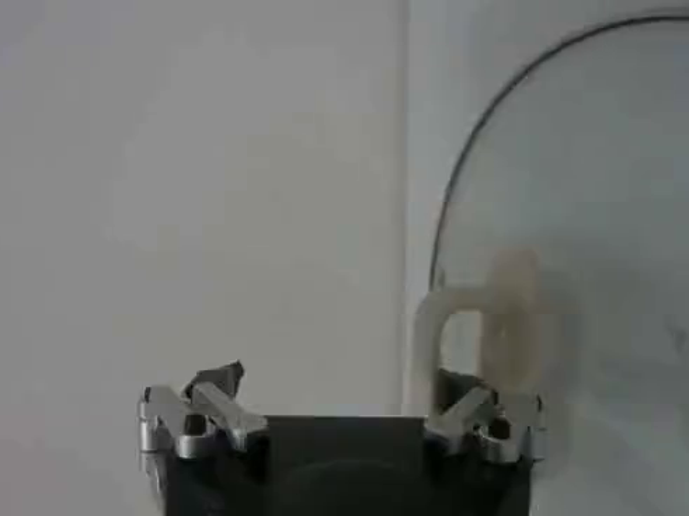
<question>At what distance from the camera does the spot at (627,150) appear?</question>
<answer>That's 6.9 inches.</answer>
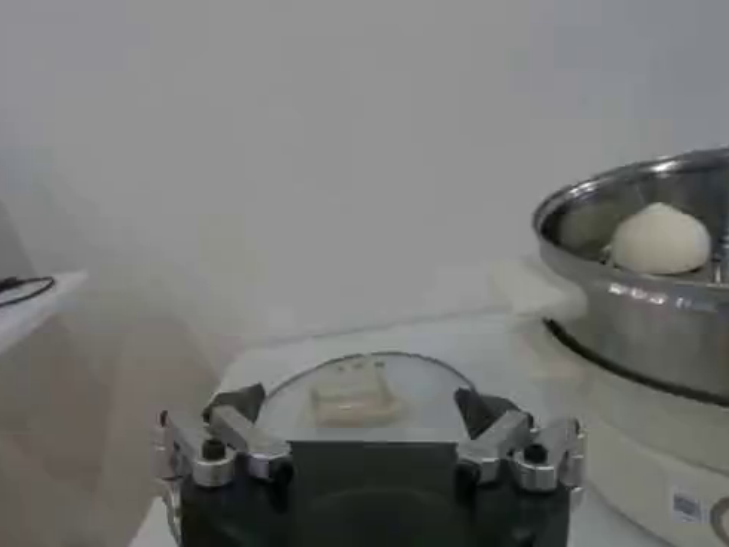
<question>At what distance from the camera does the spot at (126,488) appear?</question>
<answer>That's 38.7 inches.</answer>
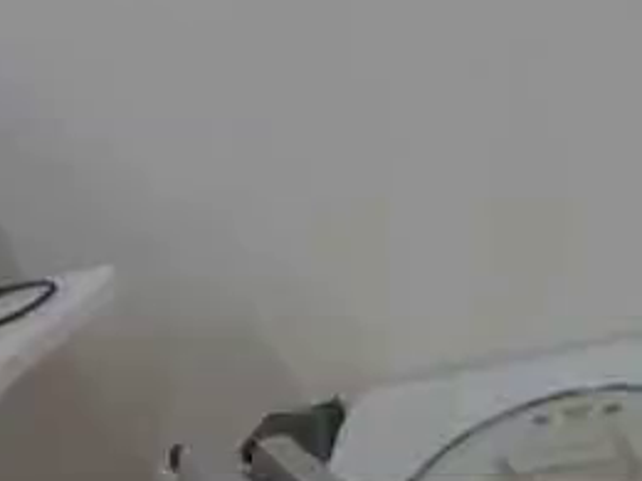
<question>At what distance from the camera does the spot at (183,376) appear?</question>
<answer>That's 35.1 inches.</answer>
